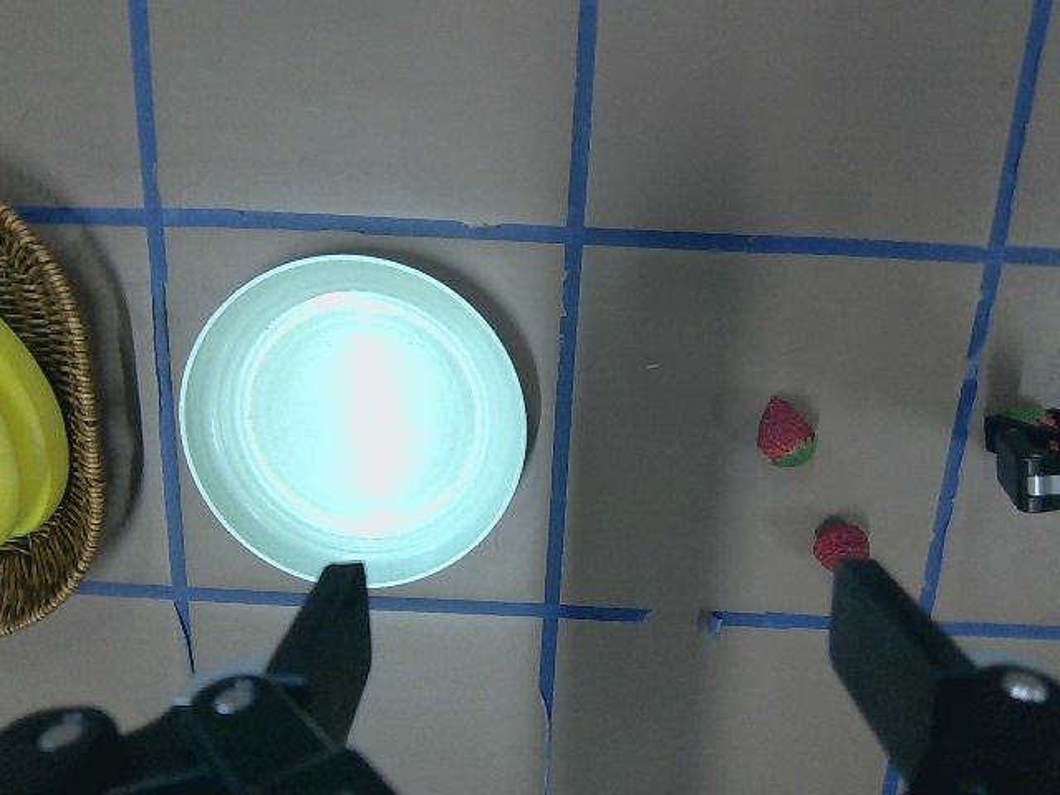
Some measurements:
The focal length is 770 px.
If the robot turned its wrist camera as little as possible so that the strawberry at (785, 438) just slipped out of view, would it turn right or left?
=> Left.
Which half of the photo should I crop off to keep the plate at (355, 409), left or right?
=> Right.
